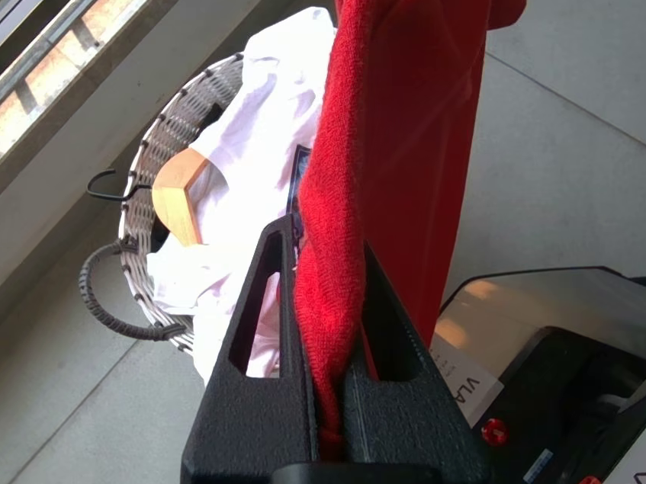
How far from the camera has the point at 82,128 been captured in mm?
768

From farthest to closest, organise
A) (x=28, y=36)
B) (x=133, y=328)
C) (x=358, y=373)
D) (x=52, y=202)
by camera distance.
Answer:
(x=52, y=202), (x=28, y=36), (x=133, y=328), (x=358, y=373)

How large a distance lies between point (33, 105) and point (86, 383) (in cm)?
49.8

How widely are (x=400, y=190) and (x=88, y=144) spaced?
2.660 feet

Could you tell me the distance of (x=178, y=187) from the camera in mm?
561

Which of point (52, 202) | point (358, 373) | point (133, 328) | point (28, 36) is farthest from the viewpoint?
point (52, 202)

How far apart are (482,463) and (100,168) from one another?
92.1cm

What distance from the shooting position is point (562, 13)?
929mm

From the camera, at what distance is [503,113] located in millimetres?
902

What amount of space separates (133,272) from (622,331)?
1.781 ft

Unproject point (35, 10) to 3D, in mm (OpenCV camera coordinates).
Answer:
(-413, -334, 669)

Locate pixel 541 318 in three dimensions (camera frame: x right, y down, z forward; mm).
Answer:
(237, 86, 571)

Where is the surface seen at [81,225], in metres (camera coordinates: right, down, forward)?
(-0.474, -0.033, 0.920)

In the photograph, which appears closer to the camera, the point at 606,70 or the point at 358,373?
the point at 358,373

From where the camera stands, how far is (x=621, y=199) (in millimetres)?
838

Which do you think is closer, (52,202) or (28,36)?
(28,36)

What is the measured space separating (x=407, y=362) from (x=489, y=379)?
51.3cm

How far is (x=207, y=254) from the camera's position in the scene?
539 mm

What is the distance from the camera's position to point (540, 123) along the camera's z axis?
0.888 meters

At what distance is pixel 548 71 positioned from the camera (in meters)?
0.907

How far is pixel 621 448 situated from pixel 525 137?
634 mm

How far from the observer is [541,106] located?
0.895 metres
